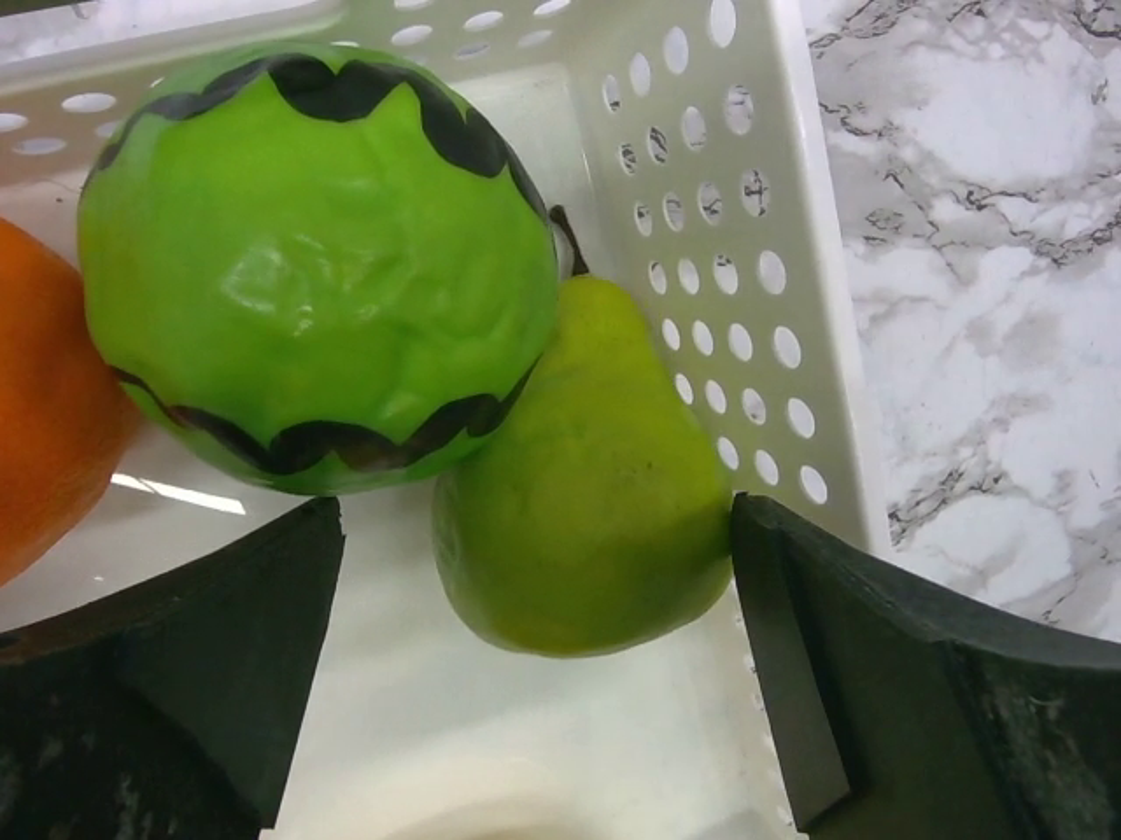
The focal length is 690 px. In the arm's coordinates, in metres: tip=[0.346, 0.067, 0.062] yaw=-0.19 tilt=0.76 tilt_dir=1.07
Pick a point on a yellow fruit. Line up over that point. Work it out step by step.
Yellow fruit: pixel (582, 529)
Going straight down, the gripper lands at: (539, 514)
Offset right in the image: about 0.004 m
Offset up in the image: about 0.002 m
Image right, in the arm's axes = (cos(yaw), sin(yaw)) = (cos(-0.19), sin(-0.19)) = (0.982, -0.189)
Image up, in the arm's axes = (-sin(yaw), cos(yaw)) = (0.189, 0.982)
Move = offset right * image right + offset up * image up = 0.004 * (0.982, -0.189) + 0.002 * (0.189, 0.982) = (0.004, 0.001) m
Goal = tip + move = (0.346, 0.067) + (0.004, 0.001) = (0.350, 0.068) m
Distance to move = sqrt(0.004^2 + 0.001^2) = 0.004 m
Already lined up (within 0.02 m)? 0.004 < 0.02, so yes
